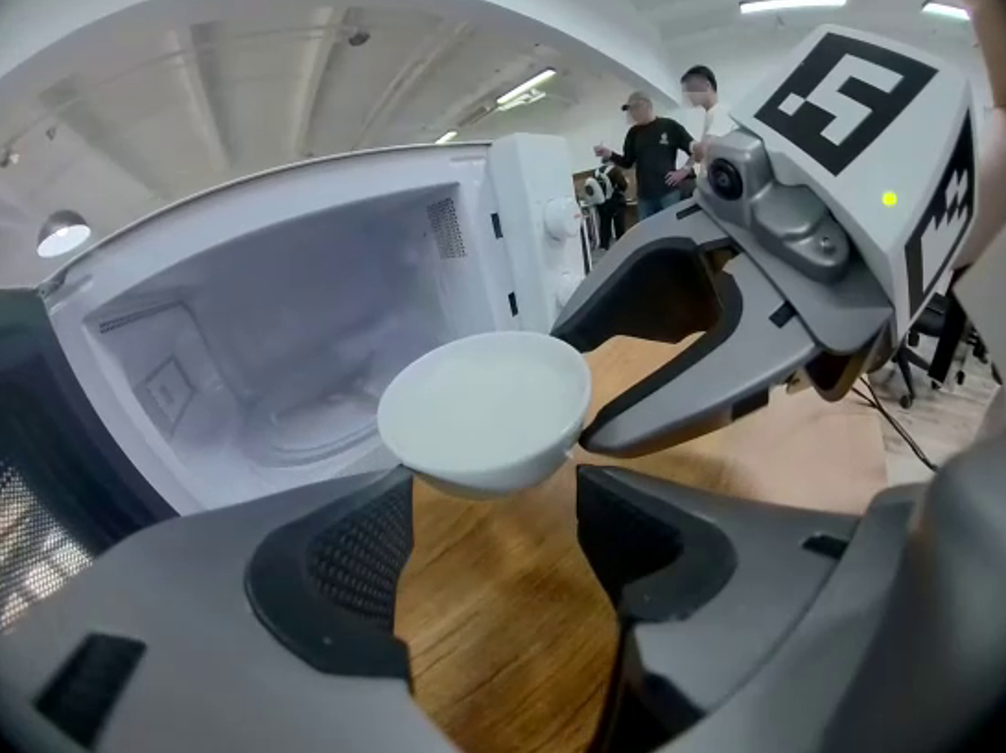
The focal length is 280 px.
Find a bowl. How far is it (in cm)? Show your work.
Pixel: (485, 407)
Endpoints: (378, 413), (586, 413)
Size in pixels = 586 − 378 = 208 px
Real size ≈ 8.6 cm
Distance = focal length × real size ÷ size in pixels = 280 × 8.6 ÷ 208 = 11.6 cm
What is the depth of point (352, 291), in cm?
41.4
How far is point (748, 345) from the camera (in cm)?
7.1
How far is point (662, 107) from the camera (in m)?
2.875
